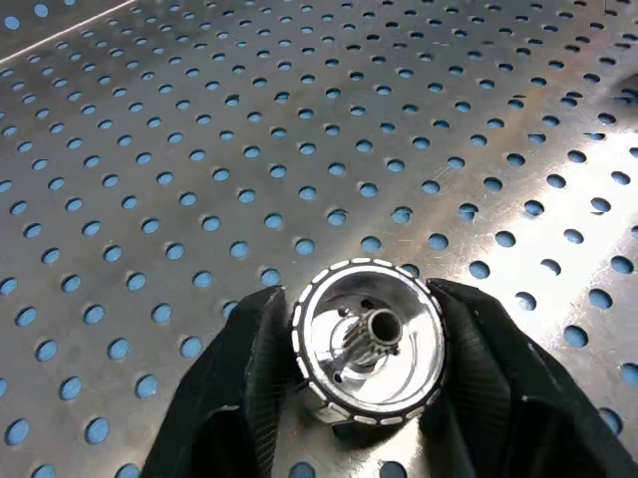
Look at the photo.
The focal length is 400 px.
Input: Depth reading at the metal roller @ (366, 344)?
Output: 86 mm.
Input: Depth reading at pixel (266, 454)?
Output: 81 mm.
Input: Depth reading at pixel (402, 396)?
Output: 86 mm.
